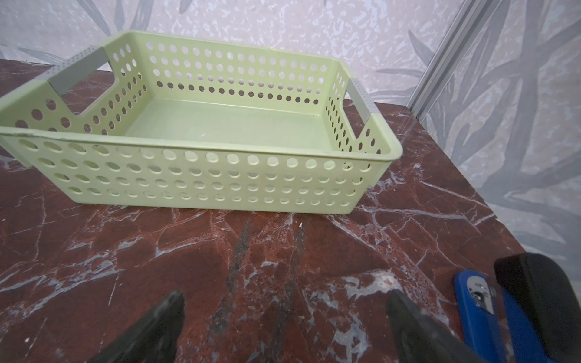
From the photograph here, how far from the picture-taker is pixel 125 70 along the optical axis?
0.834 feet

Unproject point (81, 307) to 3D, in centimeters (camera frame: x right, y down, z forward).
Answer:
(-13.9, 8.1, 14.1)

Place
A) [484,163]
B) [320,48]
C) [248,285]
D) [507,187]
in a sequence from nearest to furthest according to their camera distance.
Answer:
[248,285] < [507,187] < [484,163] < [320,48]

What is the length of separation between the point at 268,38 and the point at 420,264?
0.393 m

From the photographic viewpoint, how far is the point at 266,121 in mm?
311

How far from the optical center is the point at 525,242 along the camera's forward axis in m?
0.267

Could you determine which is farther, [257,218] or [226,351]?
[257,218]

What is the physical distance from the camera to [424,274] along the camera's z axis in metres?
0.190

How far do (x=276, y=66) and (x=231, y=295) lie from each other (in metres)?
0.275

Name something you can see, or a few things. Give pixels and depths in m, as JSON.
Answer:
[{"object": "empty green perforated basket", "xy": [188, 175], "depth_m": 0.164}]

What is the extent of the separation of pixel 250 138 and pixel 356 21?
280 millimetres

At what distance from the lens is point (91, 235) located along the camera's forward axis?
0.174 meters

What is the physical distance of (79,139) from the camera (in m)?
0.131

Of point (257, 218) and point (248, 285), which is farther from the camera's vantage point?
point (257, 218)

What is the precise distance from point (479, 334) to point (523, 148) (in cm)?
26.0

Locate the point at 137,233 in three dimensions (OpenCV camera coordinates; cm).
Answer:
(-12.8, 4.2, 18.1)

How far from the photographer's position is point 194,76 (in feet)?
0.980

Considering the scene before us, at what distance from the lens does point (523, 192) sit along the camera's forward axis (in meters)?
0.273
